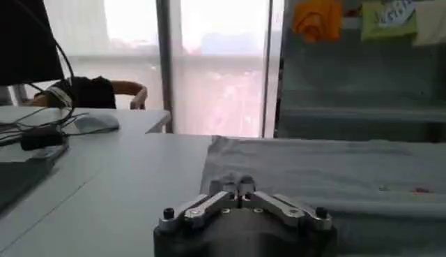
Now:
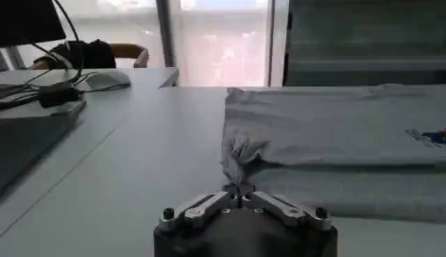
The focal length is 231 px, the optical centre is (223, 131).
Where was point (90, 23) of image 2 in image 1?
[98, 59]
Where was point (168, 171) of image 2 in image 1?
[131, 236]
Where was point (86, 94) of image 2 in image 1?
[71, 137]
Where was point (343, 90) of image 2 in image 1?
[327, 145]
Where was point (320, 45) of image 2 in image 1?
[313, 91]
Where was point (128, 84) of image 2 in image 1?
[117, 128]
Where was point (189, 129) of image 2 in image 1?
[164, 184]
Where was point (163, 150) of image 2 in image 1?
[132, 209]
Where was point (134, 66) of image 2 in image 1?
[131, 105]
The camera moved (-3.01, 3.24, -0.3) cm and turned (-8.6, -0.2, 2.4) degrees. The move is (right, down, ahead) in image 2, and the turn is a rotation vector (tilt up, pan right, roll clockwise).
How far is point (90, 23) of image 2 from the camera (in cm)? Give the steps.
Same point in image 1: (98, 59)
Lens distortion: small
Without the rotation = (98, 59) rotated by (8.6, 0.2, -2.4) degrees = (88, 25)
Parallax in x = 88 - 90 = -2 px, too small to triangulate
Estimated depth ≈ 157.6 cm
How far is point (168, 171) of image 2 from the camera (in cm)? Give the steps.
Same point in image 1: (131, 236)
Lens distortion: small
Without the rotation = (131, 236) rotated by (8.6, 0.2, -2.4) degrees = (140, 200)
Parallax in y = 200 - 171 = 29 px
Pixels from centre = 200 - 131 = 69 px
Depth = (focal length × move down - pixels from centre × move ahead) / parallax = (231 × 3.24 - 69 × (-0.3)) / 29 = (748.44 - (-20.7)) / 29 = 769.14 / 29 = 26.5 cm
